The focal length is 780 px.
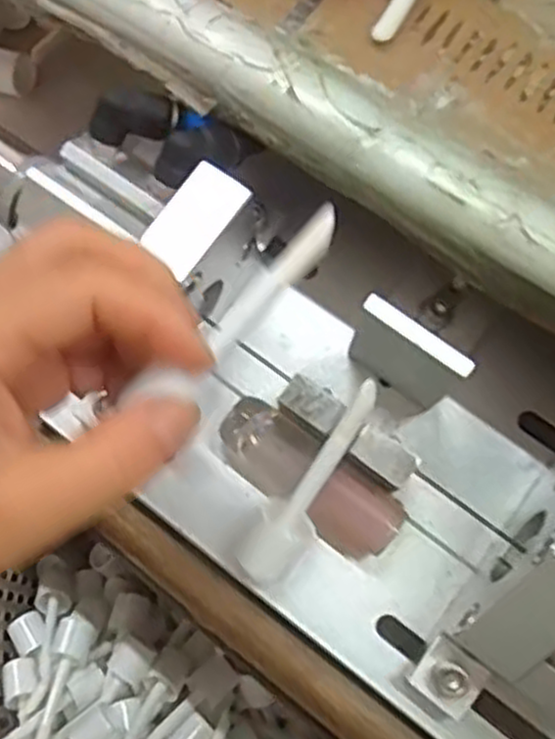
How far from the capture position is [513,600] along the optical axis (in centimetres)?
23.3

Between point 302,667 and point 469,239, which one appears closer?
point 469,239

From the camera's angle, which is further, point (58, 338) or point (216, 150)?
point (216, 150)

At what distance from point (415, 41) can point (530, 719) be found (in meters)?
0.231

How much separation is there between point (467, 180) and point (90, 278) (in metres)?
0.115

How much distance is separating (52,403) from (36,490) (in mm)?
44

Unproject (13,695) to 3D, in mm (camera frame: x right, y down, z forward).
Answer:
(-146, 179, 427)

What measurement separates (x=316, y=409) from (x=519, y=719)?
125mm

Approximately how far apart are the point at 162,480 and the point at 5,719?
23.4 centimetres

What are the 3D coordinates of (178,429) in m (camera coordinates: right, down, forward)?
(-0.025, 0.015, 0.197)

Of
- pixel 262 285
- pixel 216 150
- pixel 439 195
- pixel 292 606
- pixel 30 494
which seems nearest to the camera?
pixel 30 494

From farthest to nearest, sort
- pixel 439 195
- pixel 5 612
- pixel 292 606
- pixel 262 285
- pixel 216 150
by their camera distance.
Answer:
pixel 5 612 > pixel 292 606 > pixel 216 150 > pixel 439 195 > pixel 262 285

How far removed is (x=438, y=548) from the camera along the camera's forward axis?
0.931ft

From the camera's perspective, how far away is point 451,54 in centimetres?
26.3

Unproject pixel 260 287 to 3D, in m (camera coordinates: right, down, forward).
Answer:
(-0.005, -0.022, 0.208)

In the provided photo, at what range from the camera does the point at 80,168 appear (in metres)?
0.255

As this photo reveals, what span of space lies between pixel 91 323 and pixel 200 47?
11.1 centimetres

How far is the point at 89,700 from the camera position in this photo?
0.427m

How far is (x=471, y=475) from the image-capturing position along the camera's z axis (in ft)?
0.956

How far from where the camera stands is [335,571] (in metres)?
0.282

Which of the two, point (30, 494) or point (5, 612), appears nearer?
point (30, 494)

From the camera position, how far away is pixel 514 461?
0.956 ft

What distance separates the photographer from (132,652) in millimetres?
428
